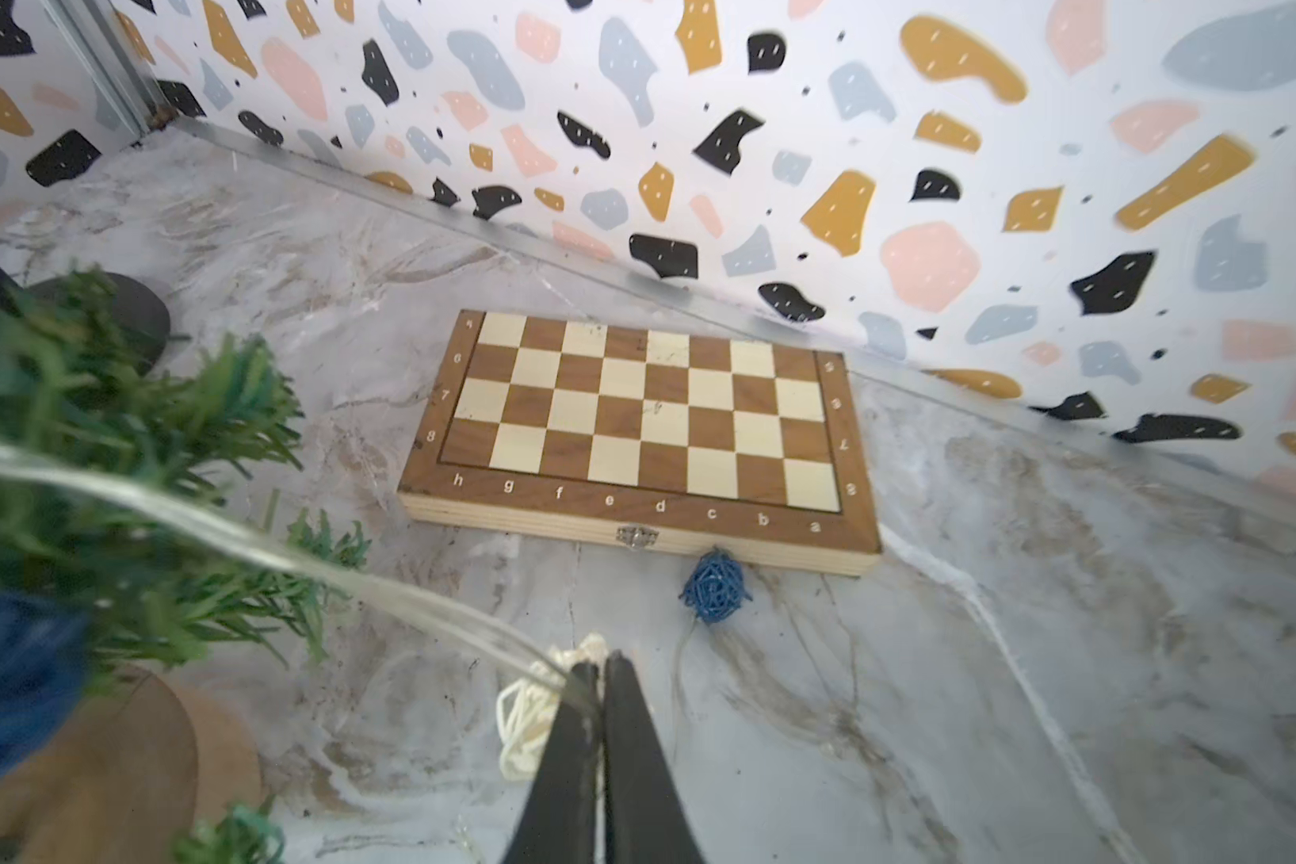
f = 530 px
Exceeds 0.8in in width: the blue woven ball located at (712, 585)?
Yes.
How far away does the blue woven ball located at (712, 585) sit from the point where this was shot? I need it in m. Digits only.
0.258
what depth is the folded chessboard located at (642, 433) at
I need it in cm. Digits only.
28.9
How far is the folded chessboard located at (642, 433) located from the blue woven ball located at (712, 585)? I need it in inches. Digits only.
3.1
